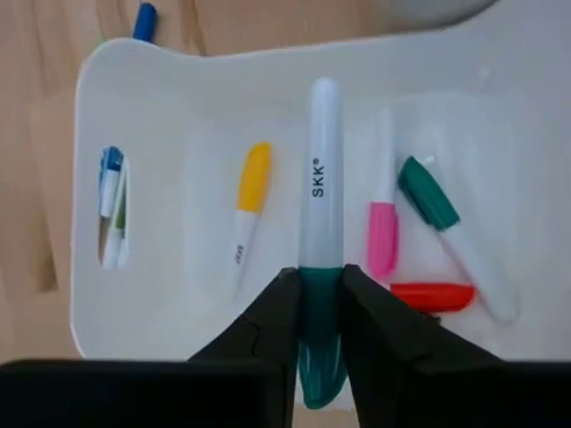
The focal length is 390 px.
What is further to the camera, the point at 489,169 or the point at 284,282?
the point at 489,169

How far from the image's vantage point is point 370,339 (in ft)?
0.249

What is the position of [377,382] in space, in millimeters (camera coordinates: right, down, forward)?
(17, 32, 72)

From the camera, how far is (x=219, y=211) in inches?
9.12

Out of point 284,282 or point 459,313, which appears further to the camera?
point 459,313

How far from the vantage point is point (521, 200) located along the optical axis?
187mm

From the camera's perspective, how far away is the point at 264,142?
224 millimetres

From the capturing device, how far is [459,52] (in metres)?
0.194

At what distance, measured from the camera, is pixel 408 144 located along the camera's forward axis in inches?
7.97

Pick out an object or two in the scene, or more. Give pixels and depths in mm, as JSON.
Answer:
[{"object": "green-capped marker", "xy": [318, 189], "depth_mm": 99}, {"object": "white tray", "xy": [192, 107], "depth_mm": 227}]

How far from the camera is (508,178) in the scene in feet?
0.622

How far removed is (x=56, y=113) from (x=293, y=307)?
0.270m

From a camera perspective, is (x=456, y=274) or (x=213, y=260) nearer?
(x=456, y=274)

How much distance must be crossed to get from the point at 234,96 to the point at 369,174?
0.091 m

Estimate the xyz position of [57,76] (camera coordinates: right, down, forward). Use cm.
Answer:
(-16.5, -10.0, 27.4)

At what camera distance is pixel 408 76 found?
0.653ft
